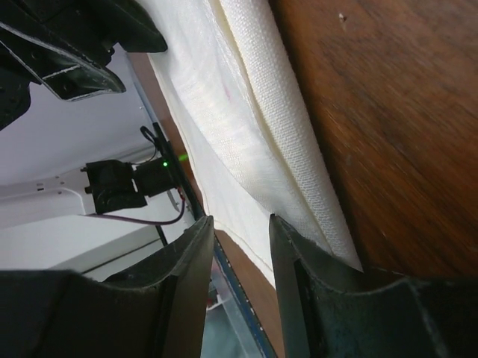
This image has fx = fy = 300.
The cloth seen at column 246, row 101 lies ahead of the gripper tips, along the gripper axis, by 0.9 cm.
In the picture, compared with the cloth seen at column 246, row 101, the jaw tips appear lower.
